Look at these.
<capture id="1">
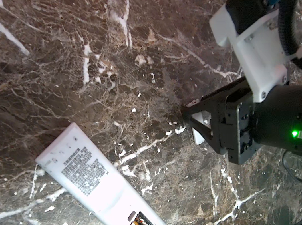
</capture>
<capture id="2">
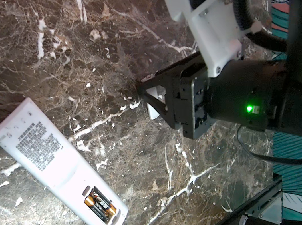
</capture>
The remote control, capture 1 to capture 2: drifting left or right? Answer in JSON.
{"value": "left"}
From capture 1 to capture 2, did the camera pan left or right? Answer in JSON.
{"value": "right"}
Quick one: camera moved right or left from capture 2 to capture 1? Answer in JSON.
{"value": "left"}
